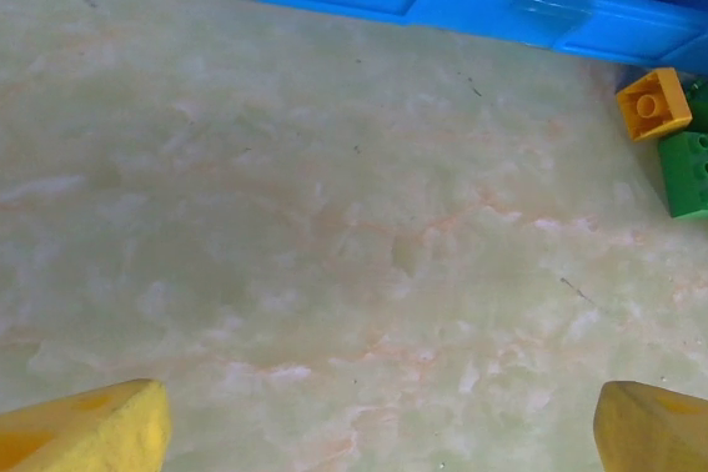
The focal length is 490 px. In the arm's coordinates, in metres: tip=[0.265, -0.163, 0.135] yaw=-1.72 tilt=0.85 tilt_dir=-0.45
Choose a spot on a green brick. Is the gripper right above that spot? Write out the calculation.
Green brick: pixel (698, 171)
Going straight down, the gripper lands at: (290, 369)
Offset right in the image: about 0.218 m
Offset up in the image: about 0.110 m
Image right, in the arm's axes = (cos(yaw), sin(yaw)) = (cos(-1.72), sin(-1.72)) = (-0.149, -0.989)
Image up, in the arm's axes = (-sin(yaw), cos(yaw)) = (0.989, -0.149)
Move = offset right * image right + offset up * image up = 0.218 * (-0.149, -0.989) + 0.110 * (0.989, -0.149) = (0.076, -0.232) m
Goal = tip + move = (0.265, -0.163) + (0.076, -0.232) = (0.341, -0.395) m
Distance to move = sqrt(0.076^2 + (-0.232)^2) = 0.244 m
Lined up (within 0.02 m)? 0.244 >= 0.02, so no
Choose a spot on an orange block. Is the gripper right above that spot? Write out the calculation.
Orange block: pixel (654, 109)
Going straight down, the gripper lands at: (290, 369)
Offset right in the image: about 0.193 m
Offset up in the image: about 0.143 m
Image right, in the arm's axes = (cos(yaw), sin(yaw)) = (cos(-1.72), sin(-1.72)) = (-0.149, -0.989)
Image up, in the arm's axes = (-sin(yaw), cos(yaw)) = (0.989, -0.149)
Move = offset right * image right + offset up * image up = 0.193 * (-0.149, -0.989) + 0.143 * (0.989, -0.149) = (0.113, -0.212) m
Goal = tip + move = (0.265, -0.163) + (0.113, -0.212) = (0.378, -0.375) m
Distance to move = sqrt(0.113^2 + (-0.212)^2) = 0.240 m
Lined up (within 0.02 m)? 0.240 >= 0.02, so no
